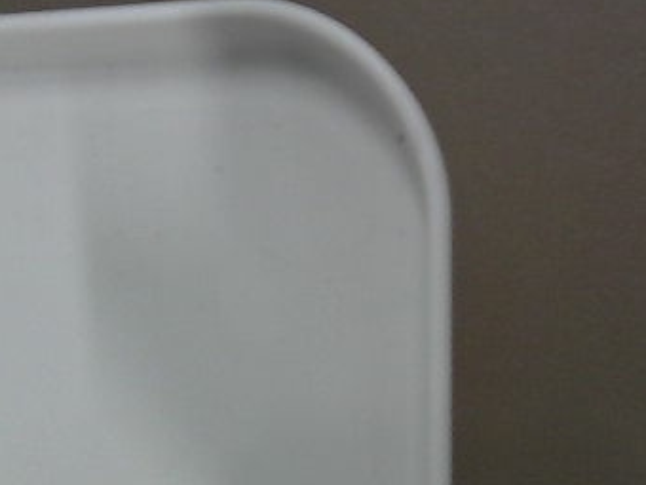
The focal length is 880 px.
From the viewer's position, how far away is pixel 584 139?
0.230m

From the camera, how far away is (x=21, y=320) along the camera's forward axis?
0.672 feet

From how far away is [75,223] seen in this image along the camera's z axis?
8.03 inches

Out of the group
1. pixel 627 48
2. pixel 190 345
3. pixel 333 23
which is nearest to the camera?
pixel 190 345

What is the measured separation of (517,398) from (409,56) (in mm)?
100

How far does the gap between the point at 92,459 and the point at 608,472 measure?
0.139 metres

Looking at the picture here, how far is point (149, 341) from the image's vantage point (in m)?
0.199

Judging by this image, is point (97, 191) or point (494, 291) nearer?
point (97, 191)

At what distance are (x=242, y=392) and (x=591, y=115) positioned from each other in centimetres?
11.6

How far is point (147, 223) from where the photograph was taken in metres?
0.201

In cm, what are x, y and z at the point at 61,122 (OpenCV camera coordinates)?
(-6.1, -2.8, 20.8)

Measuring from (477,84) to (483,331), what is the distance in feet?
0.225

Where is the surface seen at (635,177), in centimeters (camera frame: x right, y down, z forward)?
(8.2, -1.7, 22.7)

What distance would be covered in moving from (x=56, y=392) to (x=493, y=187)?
0.406 feet

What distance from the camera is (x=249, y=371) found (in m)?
0.196

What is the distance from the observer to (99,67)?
209 mm

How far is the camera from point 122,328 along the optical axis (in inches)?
7.88

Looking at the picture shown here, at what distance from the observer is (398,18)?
9.46 inches

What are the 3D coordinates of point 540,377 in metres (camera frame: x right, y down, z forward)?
(0.061, 0.038, 0.243)

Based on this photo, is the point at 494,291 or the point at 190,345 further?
the point at 494,291

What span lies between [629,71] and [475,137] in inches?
1.69

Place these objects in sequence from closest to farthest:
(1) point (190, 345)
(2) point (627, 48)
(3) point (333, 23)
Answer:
1. (1) point (190, 345)
2. (2) point (627, 48)
3. (3) point (333, 23)
